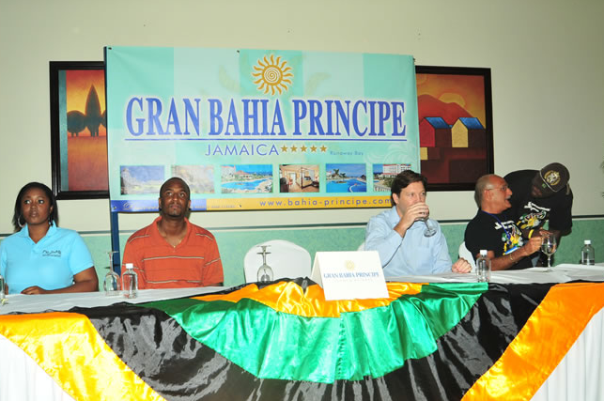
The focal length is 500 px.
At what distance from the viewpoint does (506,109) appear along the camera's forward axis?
482 cm

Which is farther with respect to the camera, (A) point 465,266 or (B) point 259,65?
(B) point 259,65

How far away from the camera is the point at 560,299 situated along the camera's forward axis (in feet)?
6.69

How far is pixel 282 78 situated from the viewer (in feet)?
13.9

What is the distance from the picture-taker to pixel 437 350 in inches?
73.8

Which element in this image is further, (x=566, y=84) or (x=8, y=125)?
(x=566, y=84)

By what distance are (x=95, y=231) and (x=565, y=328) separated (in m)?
3.41

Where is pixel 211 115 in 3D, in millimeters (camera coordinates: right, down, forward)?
(-750, -700, 4127)

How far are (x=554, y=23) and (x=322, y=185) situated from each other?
2816mm

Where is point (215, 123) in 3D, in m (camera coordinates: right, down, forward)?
(-0.72, -0.64, 4.13)

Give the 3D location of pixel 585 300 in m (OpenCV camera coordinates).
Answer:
(1.15, 0.40, 2.07)

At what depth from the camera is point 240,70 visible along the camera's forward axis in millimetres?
4196

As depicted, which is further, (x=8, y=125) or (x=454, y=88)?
(x=454, y=88)

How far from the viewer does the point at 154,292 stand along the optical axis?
233 cm

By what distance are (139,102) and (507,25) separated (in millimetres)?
3467

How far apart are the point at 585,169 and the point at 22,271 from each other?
493 centimetres

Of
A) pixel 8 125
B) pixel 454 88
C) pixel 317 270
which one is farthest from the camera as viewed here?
pixel 454 88

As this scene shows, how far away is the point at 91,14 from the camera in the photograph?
13.3 ft

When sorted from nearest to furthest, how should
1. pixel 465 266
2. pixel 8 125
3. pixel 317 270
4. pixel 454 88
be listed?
pixel 317 270 → pixel 465 266 → pixel 8 125 → pixel 454 88

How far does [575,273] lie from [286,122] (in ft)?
8.08

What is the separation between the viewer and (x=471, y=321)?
6.35ft

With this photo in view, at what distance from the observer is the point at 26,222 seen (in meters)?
2.88

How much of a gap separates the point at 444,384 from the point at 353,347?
38 cm
